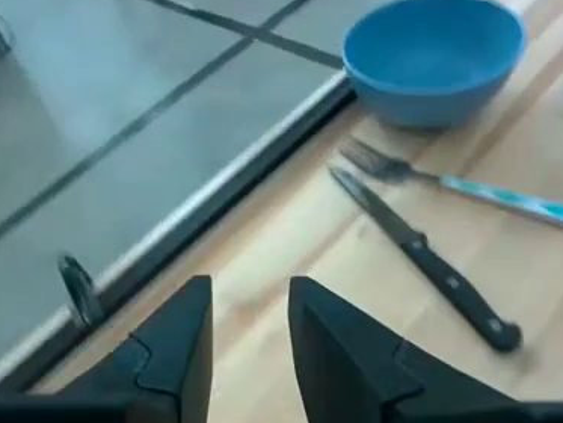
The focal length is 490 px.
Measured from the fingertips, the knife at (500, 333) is 0.28 m away.
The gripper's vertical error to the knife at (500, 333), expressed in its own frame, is 0.12 m down.
